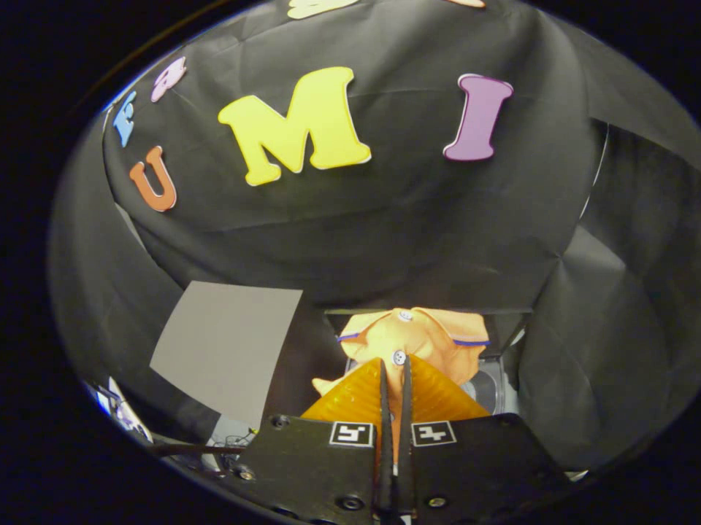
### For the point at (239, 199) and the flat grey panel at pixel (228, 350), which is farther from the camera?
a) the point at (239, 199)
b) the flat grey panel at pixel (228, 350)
a

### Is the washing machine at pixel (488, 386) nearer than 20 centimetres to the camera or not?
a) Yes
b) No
b

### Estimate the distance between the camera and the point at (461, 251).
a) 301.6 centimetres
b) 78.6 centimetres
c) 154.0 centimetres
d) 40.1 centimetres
b

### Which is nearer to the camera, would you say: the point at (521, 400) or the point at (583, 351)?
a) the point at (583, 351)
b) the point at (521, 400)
a

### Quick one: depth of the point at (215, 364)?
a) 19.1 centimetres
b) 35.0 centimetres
b

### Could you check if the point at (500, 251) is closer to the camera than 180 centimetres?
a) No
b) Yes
b

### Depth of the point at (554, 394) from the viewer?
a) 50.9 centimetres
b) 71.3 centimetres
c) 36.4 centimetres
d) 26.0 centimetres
a

